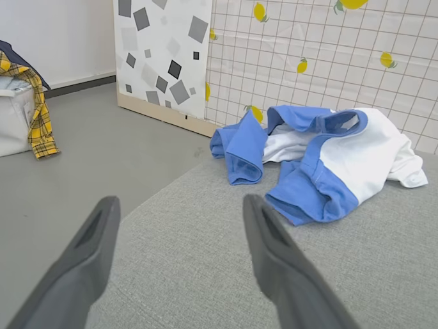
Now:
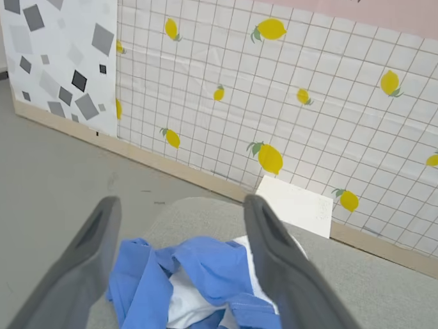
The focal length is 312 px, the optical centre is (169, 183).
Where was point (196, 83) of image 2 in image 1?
[280, 59]
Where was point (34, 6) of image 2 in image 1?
[143, 9]
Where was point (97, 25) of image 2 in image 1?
[194, 18]
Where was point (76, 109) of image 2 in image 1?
[170, 96]
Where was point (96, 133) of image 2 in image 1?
[185, 116]
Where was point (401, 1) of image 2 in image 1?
out of view
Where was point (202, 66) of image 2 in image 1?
[286, 42]
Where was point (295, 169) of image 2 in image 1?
hidden
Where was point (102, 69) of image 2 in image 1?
[195, 56]
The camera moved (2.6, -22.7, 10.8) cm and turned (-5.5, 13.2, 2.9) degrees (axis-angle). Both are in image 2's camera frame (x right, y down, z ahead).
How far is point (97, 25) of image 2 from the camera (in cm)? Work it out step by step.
Same point in image 1: (194, 18)
Lens distortion: small
With the camera's turn undone = (194, 18) rotated by (5.5, -13.2, -2.9) degrees = (111, -24)
Parallax in y = -24 - 25 = -49 px
Pixels from centre = -24 - 183 = -207 px
Depth = (focal length × move down - pixels from centre × move ahead) / parallax = (312 × (-22.7) - (-207) × 10.8) / (-49) = (-7082.4 - (-2235.6)) / (-49) = -4846.8 / (-49) = 98.9 cm
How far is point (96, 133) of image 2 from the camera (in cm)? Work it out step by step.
Same point in image 1: (185, 116)
Lens distortion: small
With the camera's turn undone = (185, 116) rotated by (5.5, -13.2, -2.9) degrees = (108, 84)
Parallax in y = 84 - 133 = -49 px
Pixels from centre = 84 - 183 = -99 px
Depth = (focal length × move down - pixels from centre × move ahead) / parallax = (312 × (-22.7) - (-99) × 10.8) / (-49) = (-7082.4 - (-1069.2)) / (-49) = -6013.2 / (-49) = 122.7 cm
